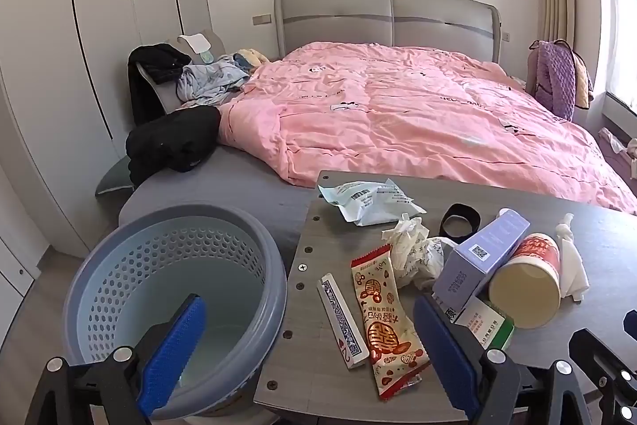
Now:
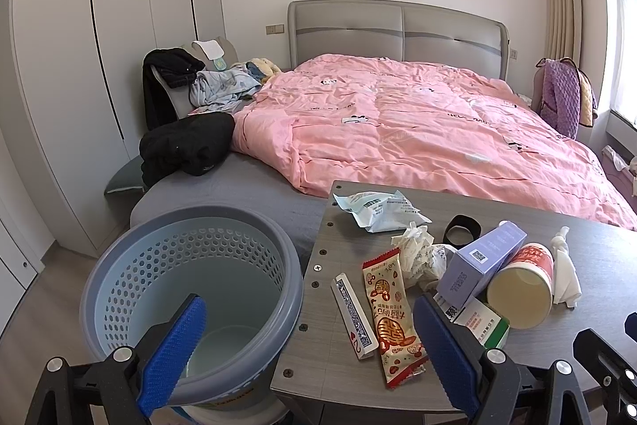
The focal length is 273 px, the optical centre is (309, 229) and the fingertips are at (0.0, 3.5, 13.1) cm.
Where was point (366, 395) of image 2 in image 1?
[357, 408]
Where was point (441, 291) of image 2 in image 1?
[438, 291]
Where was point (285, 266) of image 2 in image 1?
[266, 267]
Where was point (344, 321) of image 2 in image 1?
[332, 327]
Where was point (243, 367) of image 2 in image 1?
[230, 374]
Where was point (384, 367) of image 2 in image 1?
[376, 377]
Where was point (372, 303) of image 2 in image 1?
[362, 306]
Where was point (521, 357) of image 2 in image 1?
[522, 357]
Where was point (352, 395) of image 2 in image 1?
[342, 408]
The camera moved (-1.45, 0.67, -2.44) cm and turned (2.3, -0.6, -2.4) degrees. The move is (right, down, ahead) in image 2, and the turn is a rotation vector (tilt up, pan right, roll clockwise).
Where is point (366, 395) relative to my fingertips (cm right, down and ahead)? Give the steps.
In image 1: (357, 408)
Lens distortion: too large to triangulate
Depth ≈ 18.9 cm
Right of the camera ≈ 4.6 cm
Down from the camera ≈ 13.5 cm
From the fingertips = (right, down, depth) − fingertips = (4.6, 13.5, 18.9) − (0.0, 3.5, 13.1) = (4.6, 10.0, 5.8) cm
If I closed now, would that point be between the fingertips? no
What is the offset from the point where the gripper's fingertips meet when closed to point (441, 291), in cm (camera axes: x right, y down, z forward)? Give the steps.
In image 1: (438, 291)
Lens distortion: significant, but it mostly cancels in the depth
Corrected for the turn = (438, 291) rotated by (-2.3, 0.6, 2.4) degrees = (440, 308)
Shift in y = 308 − 291 = 17 px
Pixels from centre = 308 − 229 = 79 px
Depth = (focal length × move down − pixels from centre × move ahead) / shift = (273 × 0.67 − 79 × (-2.44)) / 17 = (182.91 − (-192.76)) / 17 = 375.67 / 17 = 22.1 cm
Right of the camera ≈ 11.8 cm
Down from the camera ≈ 5.5 cm
From the fingertips = (right, down, depth) − fingertips = (11.8, 5.5, 22.1) − (0.0, 3.5, 13.1) = (11.8, 2.0, 9.0) cm
If I closed now, would that point be between the fingertips? no
